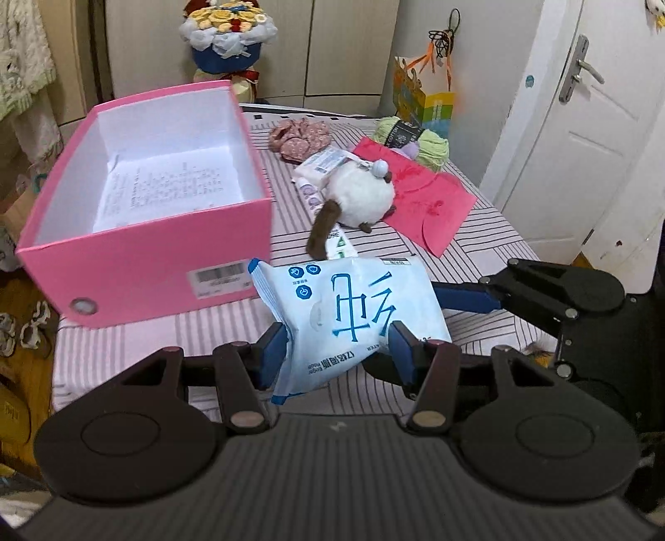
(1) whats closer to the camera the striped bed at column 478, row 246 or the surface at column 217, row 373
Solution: surface at column 217, row 373
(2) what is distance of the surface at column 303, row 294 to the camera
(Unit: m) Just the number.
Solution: 0.159
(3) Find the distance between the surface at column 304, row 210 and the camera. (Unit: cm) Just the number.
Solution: 37.8
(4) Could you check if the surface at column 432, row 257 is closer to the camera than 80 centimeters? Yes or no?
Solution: Yes.
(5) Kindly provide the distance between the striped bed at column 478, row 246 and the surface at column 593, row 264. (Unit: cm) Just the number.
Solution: 148.0
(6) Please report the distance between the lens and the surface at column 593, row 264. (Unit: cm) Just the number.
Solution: 124.5
